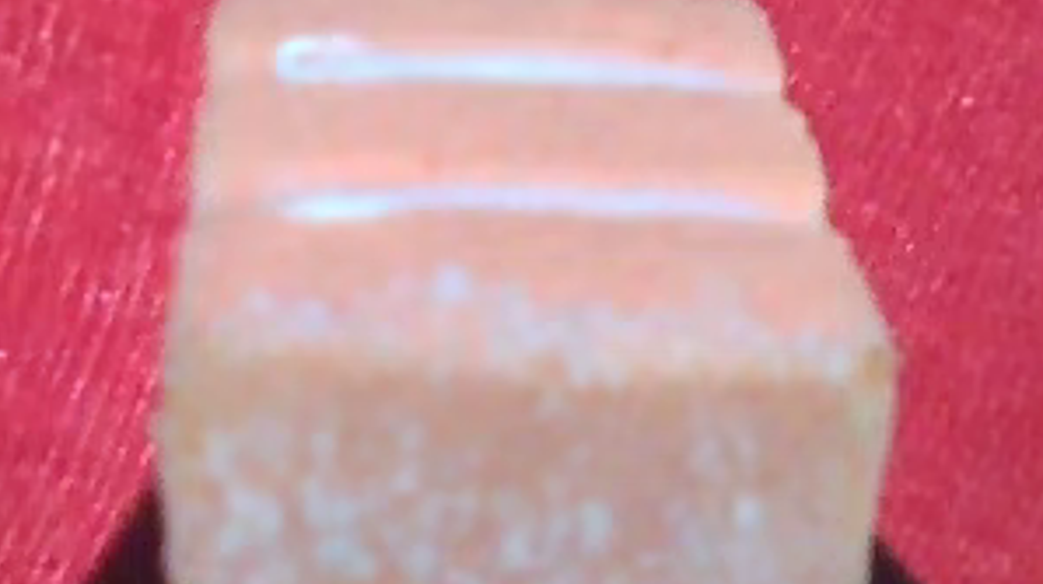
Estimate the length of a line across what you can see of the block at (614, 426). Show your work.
Actual span ≈ 2.7 cm
Edge pixels: (155, 426), (890, 426)
Apparent span = 890 − 155 = 735 px
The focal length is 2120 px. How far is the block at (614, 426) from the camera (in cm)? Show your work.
Distance = focal length × actual span ÷ apparent span = 2120 × 2.7 ÷ 735 = 7.8 cm
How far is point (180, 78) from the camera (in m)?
0.21
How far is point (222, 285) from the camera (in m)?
0.08
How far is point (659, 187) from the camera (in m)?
0.09
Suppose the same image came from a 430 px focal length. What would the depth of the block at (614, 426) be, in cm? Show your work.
Distance = focal length × actual span ÷ apparent span = 430 × 2.7 ÷ 735 = 1.6 cm
